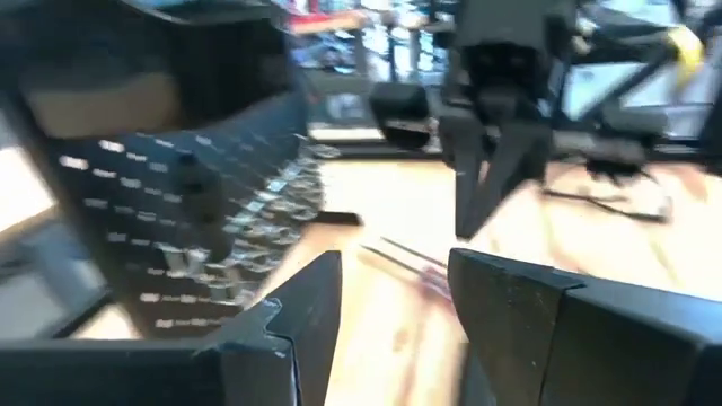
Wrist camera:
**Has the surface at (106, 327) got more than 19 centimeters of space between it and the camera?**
yes

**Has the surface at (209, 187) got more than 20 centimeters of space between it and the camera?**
yes

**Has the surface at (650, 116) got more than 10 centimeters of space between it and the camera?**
yes

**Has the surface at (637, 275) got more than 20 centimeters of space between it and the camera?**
yes

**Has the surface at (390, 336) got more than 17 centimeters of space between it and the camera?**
yes

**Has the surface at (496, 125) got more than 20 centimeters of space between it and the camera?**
yes

